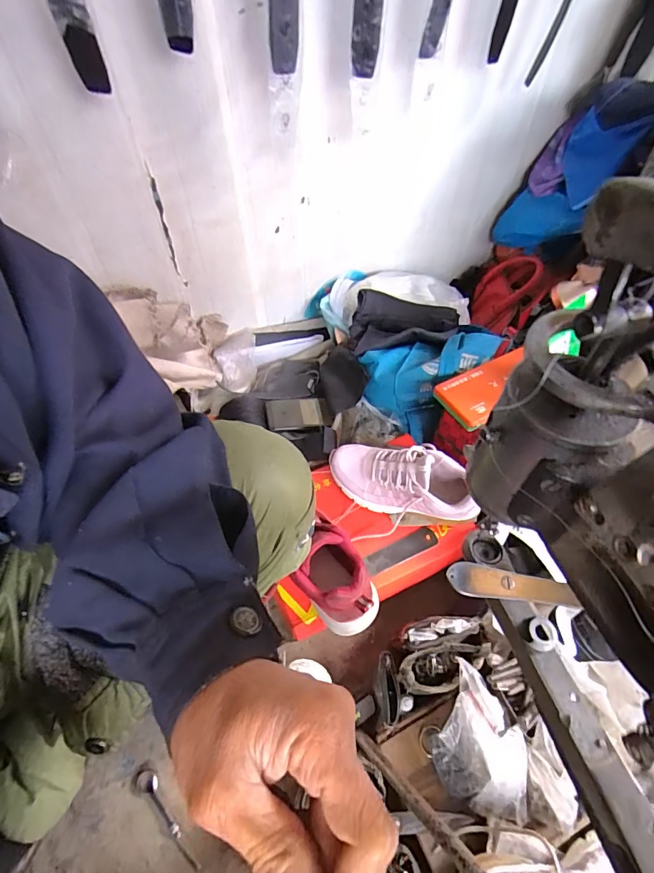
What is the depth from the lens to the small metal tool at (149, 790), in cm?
54.8
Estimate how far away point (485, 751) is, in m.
0.482
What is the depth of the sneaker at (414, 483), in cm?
63.9
